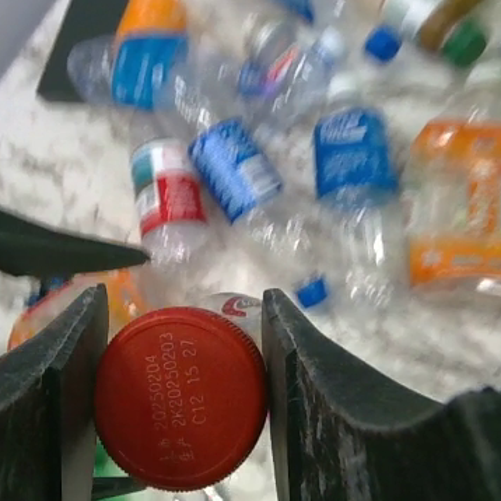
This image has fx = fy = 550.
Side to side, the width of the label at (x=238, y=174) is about 53 millimetres.
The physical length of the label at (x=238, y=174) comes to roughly 77 millimetres.
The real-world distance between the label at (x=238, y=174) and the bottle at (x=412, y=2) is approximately 223 millimetres.
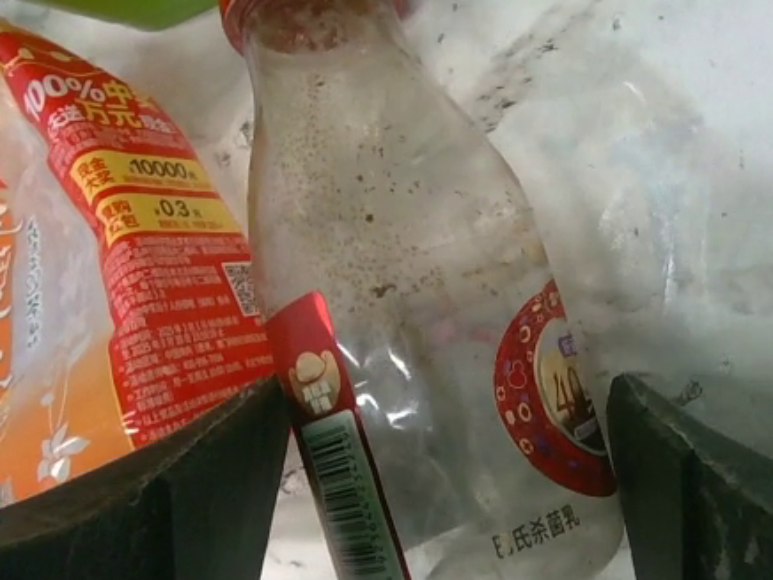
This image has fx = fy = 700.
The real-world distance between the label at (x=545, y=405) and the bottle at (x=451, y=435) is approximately 18 millimetres.
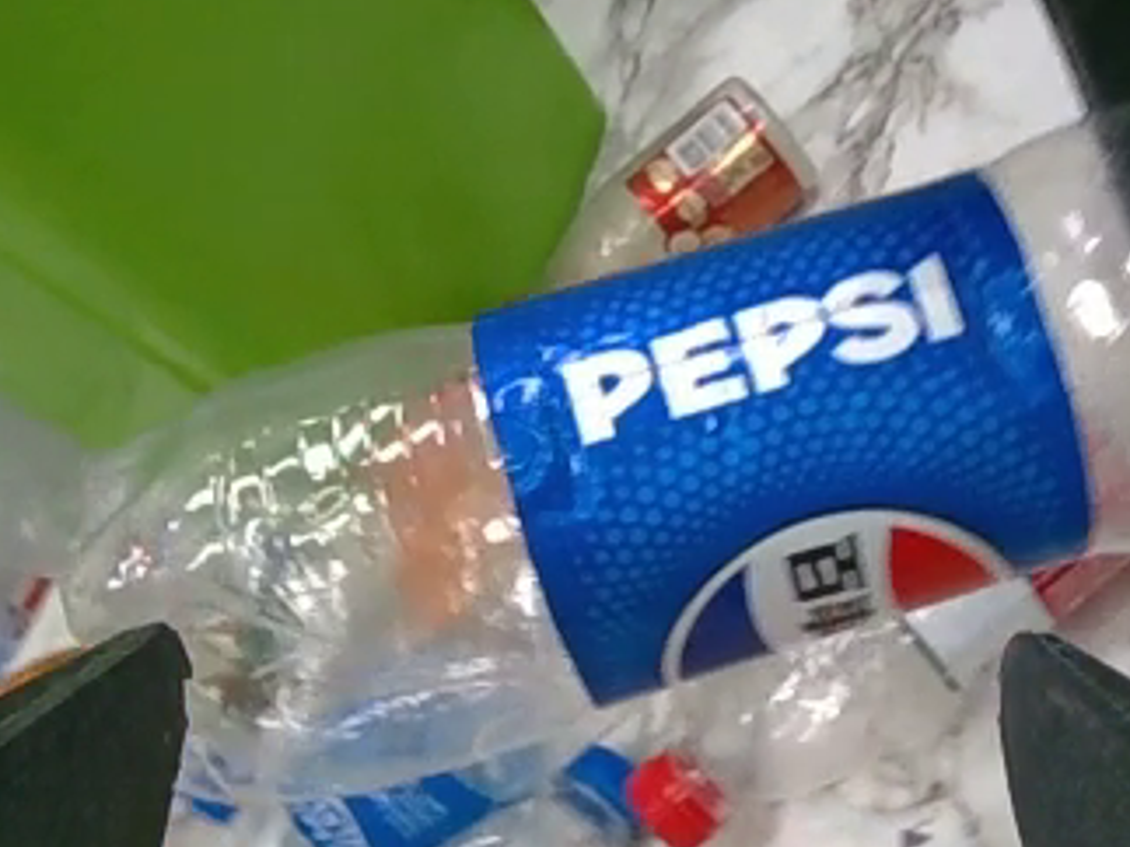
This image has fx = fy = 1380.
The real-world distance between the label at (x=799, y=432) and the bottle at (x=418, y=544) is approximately 54 millimetres.
